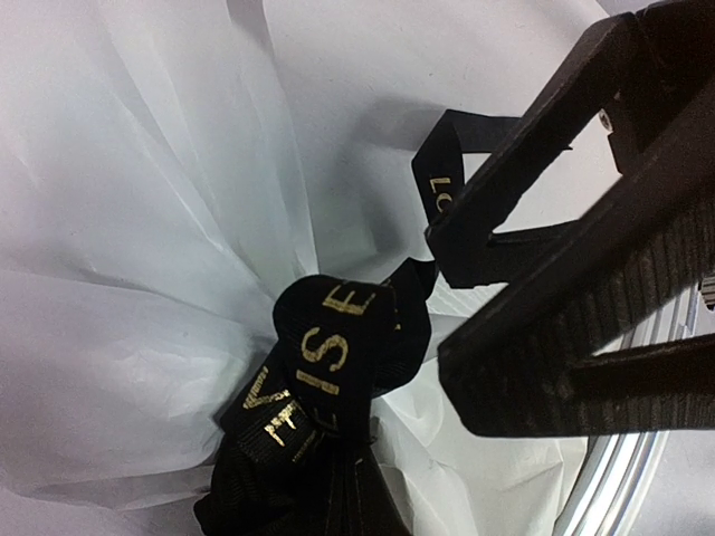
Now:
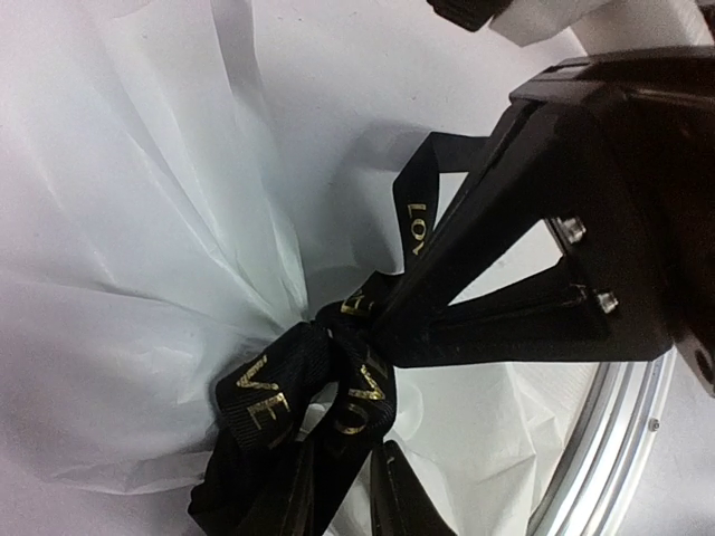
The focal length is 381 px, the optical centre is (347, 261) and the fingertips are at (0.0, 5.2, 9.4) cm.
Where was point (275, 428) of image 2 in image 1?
[296, 439]
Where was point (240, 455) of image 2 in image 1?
[252, 469]
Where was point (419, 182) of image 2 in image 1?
[441, 158]
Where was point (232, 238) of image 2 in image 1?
[235, 219]
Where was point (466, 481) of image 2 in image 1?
[490, 489]
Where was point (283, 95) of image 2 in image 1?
[293, 65]
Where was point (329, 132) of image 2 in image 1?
[341, 107]
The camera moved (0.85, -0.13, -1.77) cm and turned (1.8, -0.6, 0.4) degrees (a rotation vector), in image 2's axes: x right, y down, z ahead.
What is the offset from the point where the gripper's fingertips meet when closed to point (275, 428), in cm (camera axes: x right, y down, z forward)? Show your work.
Match in image 1: (296, 439)
Lens distortion: large, but it has little effect on this depth
Corrected for the turn = (296, 439) rotated by (-1.8, 0.6, -0.4) degrees = (301, 454)
Shift in x = 301 - 275 = 26 px
Pixels from centre = 301 - 347 = -46 px
Depth = (focal length × move right - pixels from centre × move ahead) / shift = (381 × 0.85 - (-46) × (-1.77)) / 26 = (323.85 - 81.42) / 26 = 242.43 / 26 = 9.3 cm
Right of the camera ≈ -1.9 cm
Down from the camera ≈ 4.4 cm
Offset = (right, down, depth) - fingertips = (-1.9, 4.4, 9.3) - (0.0, 5.2, 9.4) = (-1.9, -0.8, -0.1) cm
If I closed now, would that point be between the fingertips? yes
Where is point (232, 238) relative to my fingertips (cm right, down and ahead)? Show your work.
Match in image 1: (235, 219)
Lens distortion: small
Corrected for the turn = (235, 219) rotated by (-1.8, 0.6, -0.4) degrees = (239, 232)
Shift in x = 239 - 232 = 7 px, too small to triangulate
Estimated depth ≈ 16.7 cm
Right of the camera ≈ -5.2 cm
Down from the camera ≈ -1.0 cm
Offset = (right, down, depth) - fingertips = (-5.2, -1.0, 16.7) - (0.0, 5.2, 9.4) = (-5.2, -6.2, 7.3) cm
If I closed now, would that point be between the fingertips? no
